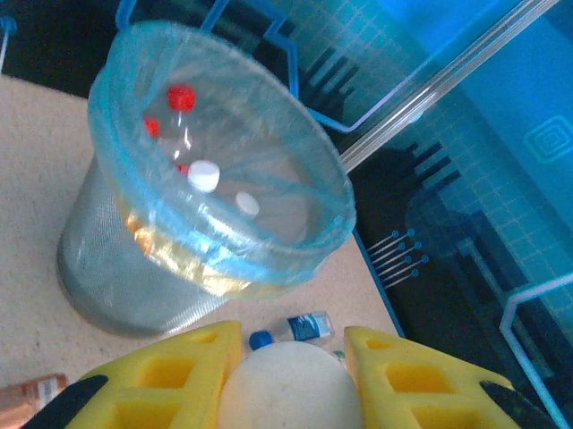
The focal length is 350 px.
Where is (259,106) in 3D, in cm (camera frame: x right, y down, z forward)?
(-3.4, -13.5, 43.9)

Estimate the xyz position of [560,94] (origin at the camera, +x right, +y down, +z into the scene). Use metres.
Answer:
(0.538, -0.236, 0.678)

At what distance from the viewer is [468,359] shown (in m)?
0.74

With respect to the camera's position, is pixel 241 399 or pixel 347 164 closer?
pixel 241 399

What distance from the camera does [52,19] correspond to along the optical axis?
475mm

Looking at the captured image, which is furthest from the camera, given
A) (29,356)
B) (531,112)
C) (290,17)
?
(531,112)

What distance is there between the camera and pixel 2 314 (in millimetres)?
361

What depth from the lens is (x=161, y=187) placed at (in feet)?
0.76

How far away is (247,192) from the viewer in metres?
0.49

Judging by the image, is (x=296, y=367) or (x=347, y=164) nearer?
(x=296, y=367)

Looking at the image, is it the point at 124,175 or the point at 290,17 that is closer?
the point at 124,175

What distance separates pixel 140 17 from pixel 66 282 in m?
0.39

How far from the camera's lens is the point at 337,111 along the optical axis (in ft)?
2.74

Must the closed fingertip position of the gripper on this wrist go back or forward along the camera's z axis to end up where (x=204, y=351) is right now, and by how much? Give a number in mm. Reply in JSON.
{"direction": "back", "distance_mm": 21}

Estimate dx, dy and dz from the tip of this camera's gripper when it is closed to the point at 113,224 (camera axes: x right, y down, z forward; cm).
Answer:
(-15.2, -2.5, 20.9)

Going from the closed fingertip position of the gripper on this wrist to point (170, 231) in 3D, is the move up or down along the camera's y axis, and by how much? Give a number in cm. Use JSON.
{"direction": "up", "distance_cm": 2.2}

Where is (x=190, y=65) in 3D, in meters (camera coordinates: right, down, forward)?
(-0.104, -0.160, 0.373)

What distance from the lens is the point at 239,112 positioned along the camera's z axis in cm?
44.4

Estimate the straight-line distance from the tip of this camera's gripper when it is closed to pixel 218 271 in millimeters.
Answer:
178

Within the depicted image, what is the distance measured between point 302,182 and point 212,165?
0.12 meters

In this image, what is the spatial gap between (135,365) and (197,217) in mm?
177

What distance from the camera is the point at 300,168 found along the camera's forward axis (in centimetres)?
44.7

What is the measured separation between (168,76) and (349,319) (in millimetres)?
581

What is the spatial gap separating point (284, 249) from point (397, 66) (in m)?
0.66

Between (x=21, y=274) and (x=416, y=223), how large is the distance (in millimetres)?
781

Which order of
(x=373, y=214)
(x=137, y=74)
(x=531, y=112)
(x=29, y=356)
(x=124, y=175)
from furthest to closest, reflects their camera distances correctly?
(x=373, y=214)
(x=531, y=112)
(x=29, y=356)
(x=137, y=74)
(x=124, y=175)

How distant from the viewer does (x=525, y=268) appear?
0.69 metres
